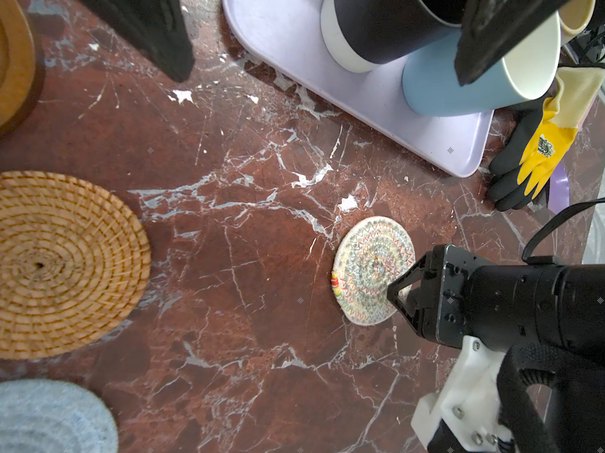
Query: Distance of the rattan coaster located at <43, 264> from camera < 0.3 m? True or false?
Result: True
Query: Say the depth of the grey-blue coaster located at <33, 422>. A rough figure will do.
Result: 0.18 m
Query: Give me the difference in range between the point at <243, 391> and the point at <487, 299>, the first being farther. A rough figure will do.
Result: 0.07 m
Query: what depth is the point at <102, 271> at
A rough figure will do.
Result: 0.19 m
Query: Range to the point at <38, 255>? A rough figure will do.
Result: 0.18 m
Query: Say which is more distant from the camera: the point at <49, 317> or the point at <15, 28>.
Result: The point at <49, 317>
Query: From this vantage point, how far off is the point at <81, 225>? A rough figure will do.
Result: 0.18 m
